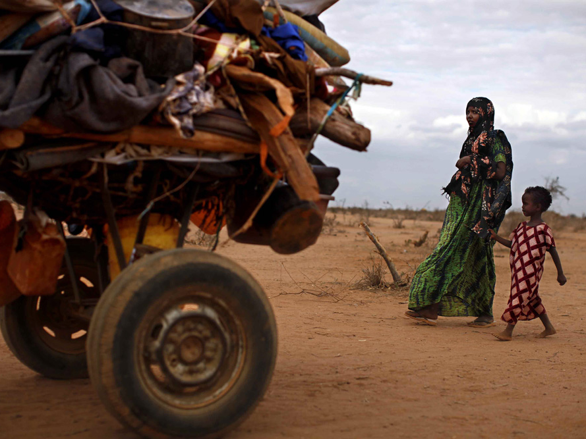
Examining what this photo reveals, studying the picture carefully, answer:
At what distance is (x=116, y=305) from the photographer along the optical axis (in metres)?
2.59

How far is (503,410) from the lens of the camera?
147 inches

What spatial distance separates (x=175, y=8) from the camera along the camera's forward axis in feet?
9.31

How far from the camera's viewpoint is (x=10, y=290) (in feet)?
11.4

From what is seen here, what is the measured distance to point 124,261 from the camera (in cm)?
318

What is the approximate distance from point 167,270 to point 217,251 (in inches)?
352

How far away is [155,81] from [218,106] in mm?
308

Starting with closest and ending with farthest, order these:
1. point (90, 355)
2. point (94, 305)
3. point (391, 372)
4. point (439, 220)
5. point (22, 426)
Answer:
point (90, 355)
point (22, 426)
point (94, 305)
point (391, 372)
point (439, 220)

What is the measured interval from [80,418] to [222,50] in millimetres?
2027

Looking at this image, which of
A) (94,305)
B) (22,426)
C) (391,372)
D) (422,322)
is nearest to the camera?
(22,426)

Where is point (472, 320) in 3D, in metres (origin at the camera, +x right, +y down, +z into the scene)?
(1.98, 1.12, 6.76)

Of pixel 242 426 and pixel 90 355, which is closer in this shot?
pixel 90 355

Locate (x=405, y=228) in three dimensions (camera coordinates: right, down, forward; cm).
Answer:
(428, 35, 2351)

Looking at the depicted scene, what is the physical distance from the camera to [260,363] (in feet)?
9.48

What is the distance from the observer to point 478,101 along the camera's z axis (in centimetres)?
615

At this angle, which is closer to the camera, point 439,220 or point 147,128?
point 147,128

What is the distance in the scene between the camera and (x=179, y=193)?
10.8 ft

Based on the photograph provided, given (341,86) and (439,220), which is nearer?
(341,86)

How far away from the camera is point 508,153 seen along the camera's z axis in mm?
6102

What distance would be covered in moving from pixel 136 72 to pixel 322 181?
47.3 inches

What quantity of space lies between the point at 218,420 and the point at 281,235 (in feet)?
3.23

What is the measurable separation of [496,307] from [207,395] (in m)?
5.77

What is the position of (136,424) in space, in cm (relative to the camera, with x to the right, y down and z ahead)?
(-66, 87, 261)
